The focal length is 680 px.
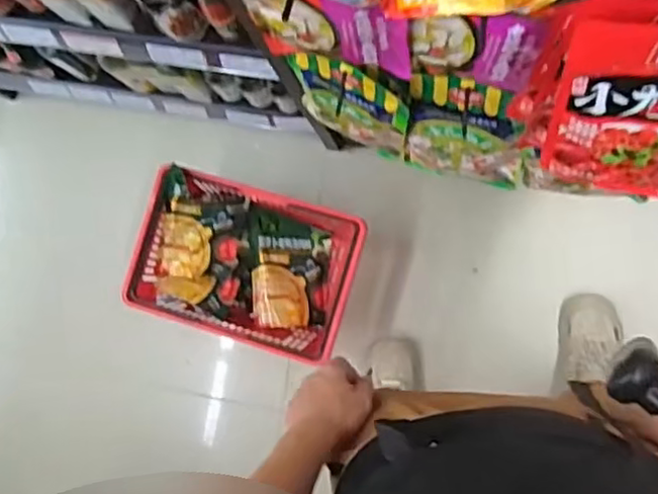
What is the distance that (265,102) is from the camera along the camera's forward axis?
1308 mm

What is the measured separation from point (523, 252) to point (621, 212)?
0.207 m

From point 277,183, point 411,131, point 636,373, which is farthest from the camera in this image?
point 277,183

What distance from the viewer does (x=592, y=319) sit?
132.2cm

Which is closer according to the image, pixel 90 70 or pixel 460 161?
pixel 460 161

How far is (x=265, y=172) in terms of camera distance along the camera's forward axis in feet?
4.814

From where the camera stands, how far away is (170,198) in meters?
1.297

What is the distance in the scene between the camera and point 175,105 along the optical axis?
1382 millimetres

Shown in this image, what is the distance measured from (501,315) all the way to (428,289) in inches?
6.45

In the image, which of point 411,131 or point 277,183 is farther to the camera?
point 277,183

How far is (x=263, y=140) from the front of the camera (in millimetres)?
1447

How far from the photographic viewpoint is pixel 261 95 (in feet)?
4.245

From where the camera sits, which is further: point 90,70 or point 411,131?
point 90,70

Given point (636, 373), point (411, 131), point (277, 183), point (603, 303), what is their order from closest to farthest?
point (636, 373), point (411, 131), point (603, 303), point (277, 183)

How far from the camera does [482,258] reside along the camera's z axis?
1421mm

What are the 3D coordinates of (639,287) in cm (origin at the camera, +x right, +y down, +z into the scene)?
(62.6, 8.3, 136.3)

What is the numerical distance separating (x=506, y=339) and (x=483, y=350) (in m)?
0.054

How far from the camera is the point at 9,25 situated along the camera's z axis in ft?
3.484

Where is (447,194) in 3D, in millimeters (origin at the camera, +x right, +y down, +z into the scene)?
(248, -109, 1417)

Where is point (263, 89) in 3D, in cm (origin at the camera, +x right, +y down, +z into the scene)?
(-12.4, -29.7, 127.6)

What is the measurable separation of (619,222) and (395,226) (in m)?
0.452

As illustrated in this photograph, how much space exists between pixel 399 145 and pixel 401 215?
0.437m

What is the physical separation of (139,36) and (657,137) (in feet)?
2.441
